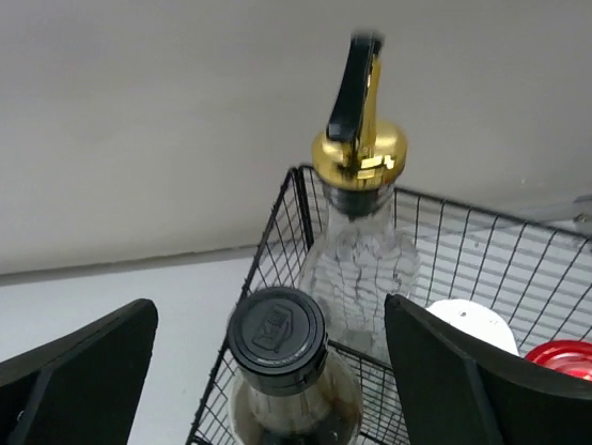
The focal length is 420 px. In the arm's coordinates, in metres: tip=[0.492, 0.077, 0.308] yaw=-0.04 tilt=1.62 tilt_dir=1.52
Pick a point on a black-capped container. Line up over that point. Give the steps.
Black-capped container: at (295, 409)
Going straight down, the gripper lands at: (269, 305)
Offset right in the image: about 0.003 m
Offset up in the image: about -0.024 m
Image right, in the arm's axes = (cos(yaw), sin(yaw)) = (cos(-0.04), sin(-0.04)) = (0.999, -0.040)
Image up, in the arm's axes = (-sin(yaw), cos(yaw)) = (0.040, 0.999)
Move = offset right * image right + offset up * image up = 0.003 * (0.999, -0.040) + (-0.024) * (0.040, 0.999) = (0.002, -0.024) m
Goal = tip + move = (0.492, 0.077) + (0.002, -0.024) = (0.494, 0.053) m
Distance to move = sqrt(0.002^2 + (-0.024)^2) = 0.024 m
Lined up already (within 0.02 m)? 0.024 >= 0.02, so no
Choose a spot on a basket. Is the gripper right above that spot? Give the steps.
Basket: at (549, 279)
Going straight down, the gripper lands at: (269, 305)
Offset right in the image: about 0.244 m
Offset up in the image: about 0.191 m
Image right, in the arm's axes = (cos(yaw), sin(yaw)) = (cos(-0.04), sin(-0.04)) = (0.999, -0.040)
Image up, in the arm's axes = (-sin(yaw), cos(yaw)) = (0.040, 0.999)
Move = offset right * image right + offset up * image up = 0.244 * (0.999, -0.040) + 0.191 * (0.040, 0.999) = (0.251, 0.181) m
Goal = tip + move = (0.492, 0.077) + (0.251, 0.181) = (0.743, 0.258) m
Distance to move = sqrt(0.251^2 + 0.181^2) = 0.309 m
Lined up (within 0.02 m)? 0.309 >= 0.02, so no
